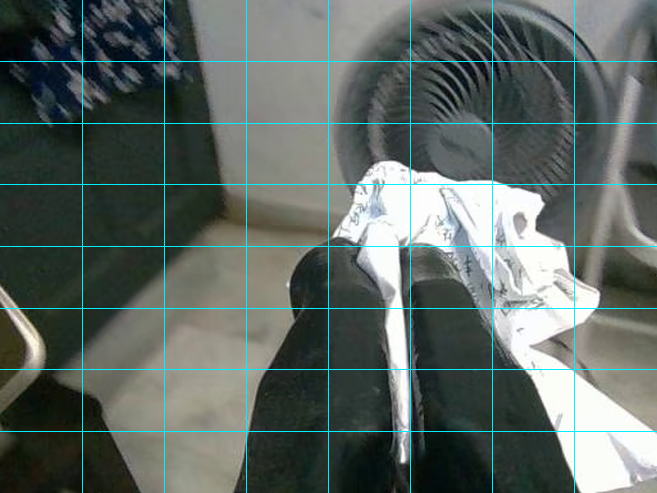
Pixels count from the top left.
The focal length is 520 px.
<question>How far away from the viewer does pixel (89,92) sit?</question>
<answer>1027 mm</answer>
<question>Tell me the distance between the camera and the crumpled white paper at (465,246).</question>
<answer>108 mm</answer>
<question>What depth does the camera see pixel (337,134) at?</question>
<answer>547 mm</answer>
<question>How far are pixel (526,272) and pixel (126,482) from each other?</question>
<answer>710 mm</answer>
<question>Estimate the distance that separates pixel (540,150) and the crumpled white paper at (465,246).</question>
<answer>440 mm</answer>
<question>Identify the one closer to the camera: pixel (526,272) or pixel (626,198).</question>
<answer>pixel (526,272)</answer>
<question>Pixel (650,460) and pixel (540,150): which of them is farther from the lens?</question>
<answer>pixel (540,150)</answer>
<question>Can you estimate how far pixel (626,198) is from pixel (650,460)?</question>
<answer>941 mm</answer>
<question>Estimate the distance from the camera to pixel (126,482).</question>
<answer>676 mm</answer>
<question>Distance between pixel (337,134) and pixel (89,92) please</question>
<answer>704 mm</answer>
